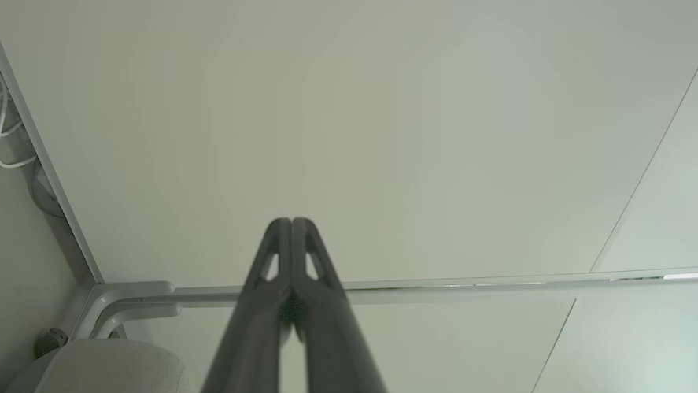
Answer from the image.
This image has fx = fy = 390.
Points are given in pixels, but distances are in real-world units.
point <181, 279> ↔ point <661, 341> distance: 132.7 cm.
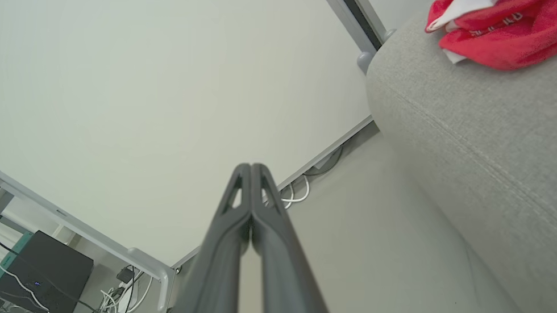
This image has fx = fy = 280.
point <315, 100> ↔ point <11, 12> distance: 74.8 cm.
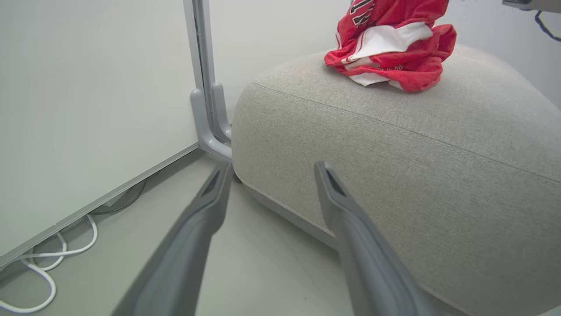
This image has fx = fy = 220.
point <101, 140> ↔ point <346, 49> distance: 51.8 cm.
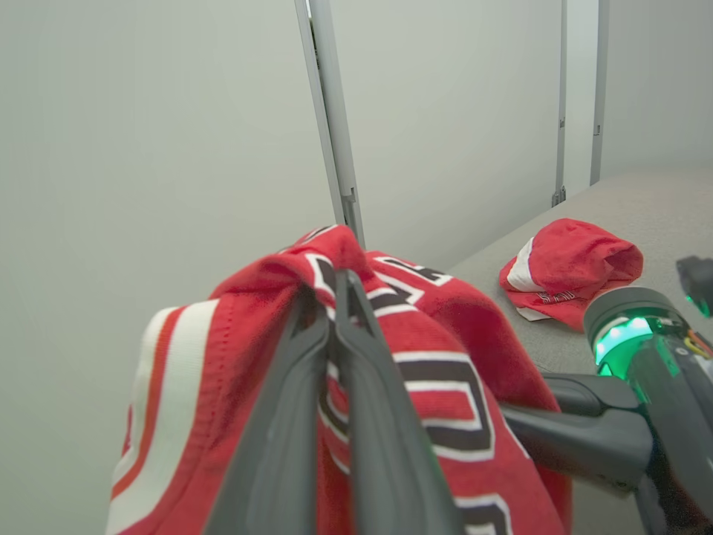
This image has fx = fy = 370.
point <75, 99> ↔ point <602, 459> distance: 65.0 cm.
